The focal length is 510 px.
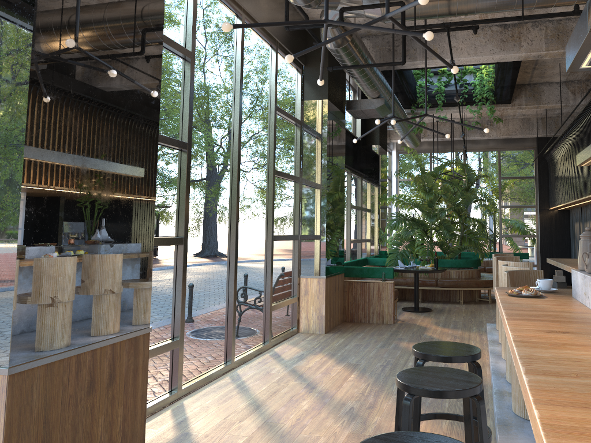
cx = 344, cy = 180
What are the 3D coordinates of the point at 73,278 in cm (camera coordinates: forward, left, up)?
(267, 141, -51)

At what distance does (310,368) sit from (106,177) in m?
3.19

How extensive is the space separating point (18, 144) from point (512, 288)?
287 centimetres

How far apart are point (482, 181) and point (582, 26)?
12.5m

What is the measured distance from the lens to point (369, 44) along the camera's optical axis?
315 inches

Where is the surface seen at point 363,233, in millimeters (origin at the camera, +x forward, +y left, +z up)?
(11066, -411, -1153)

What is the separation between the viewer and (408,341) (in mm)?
6547

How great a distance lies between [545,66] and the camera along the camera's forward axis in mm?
9425

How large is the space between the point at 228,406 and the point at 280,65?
4274 millimetres

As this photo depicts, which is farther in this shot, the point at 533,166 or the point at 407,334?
the point at 533,166

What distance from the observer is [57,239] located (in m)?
2.57

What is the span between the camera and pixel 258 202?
602 cm

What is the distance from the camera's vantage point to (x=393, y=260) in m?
10.6

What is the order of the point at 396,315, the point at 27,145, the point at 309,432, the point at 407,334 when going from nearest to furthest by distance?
the point at 27,145 < the point at 309,432 < the point at 407,334 < the point at 396,315

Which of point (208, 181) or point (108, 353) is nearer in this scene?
point (108, 353)

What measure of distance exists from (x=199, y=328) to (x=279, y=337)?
189 cm

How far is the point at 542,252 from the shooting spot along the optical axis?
13874 mm

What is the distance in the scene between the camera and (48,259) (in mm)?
2518

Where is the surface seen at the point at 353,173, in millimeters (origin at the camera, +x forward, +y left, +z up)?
(10411, -185, 146)

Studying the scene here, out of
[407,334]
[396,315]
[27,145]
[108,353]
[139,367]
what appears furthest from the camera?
[396,315]

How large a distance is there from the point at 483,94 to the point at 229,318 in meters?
6.73

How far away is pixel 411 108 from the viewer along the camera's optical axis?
1100 centimetres

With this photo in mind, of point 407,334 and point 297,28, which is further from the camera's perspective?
point 407,334
